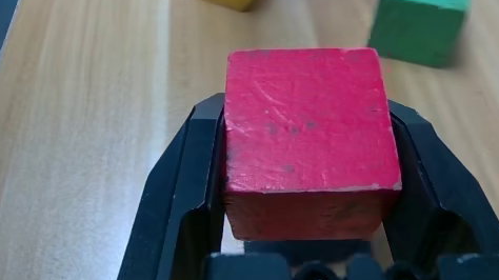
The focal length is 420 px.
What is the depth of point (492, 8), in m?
0.232
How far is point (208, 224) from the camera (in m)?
0.083
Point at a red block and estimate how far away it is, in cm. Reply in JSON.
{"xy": [313, 174], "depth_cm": 9.7}
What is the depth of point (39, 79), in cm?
21.5
